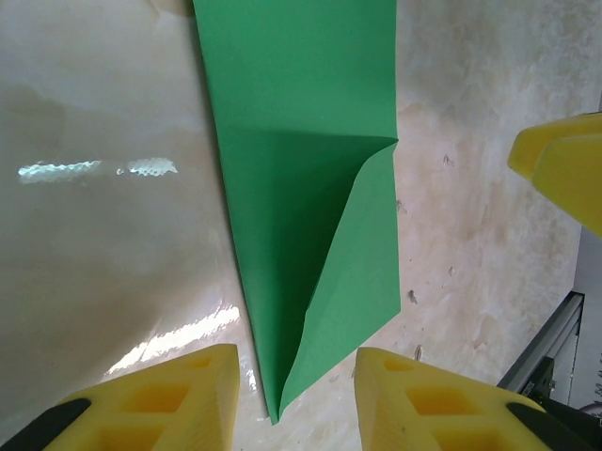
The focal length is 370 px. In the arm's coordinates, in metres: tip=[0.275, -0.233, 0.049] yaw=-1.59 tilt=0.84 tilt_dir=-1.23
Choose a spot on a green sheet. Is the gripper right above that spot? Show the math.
Green sheet: at (299, 70)
Spot straight below the gripper: (217, 321)
Error right in the picture ≈ 0.033 m
Error up in the picture ≈ 0.081 m
Picture right, in the arm's axes = (cos(yaw), sin(yaw)) = (cos(-1.59), sin(-1.59)) = (-0.019, -1.000)
Picture up, in the arm's axes = (-sin(yaw), cos(yaw)) = (1.000, -0.019)
Move = error right × picture right + error up × picture up = 0.033 × (-0.019, -1.000) + 0.081 × (1.000, -0.019) = (0.080, -0.035) m
Goal = tip + move = (0.275, -0.233) + (0.080, -0.035) = (0.355, -0.268) m
Distance to move = √(0.080² + (-0.035)²) = 0.087 m
Lined up (within 0.02 m)? 0.087 ≥ 0.02, so no
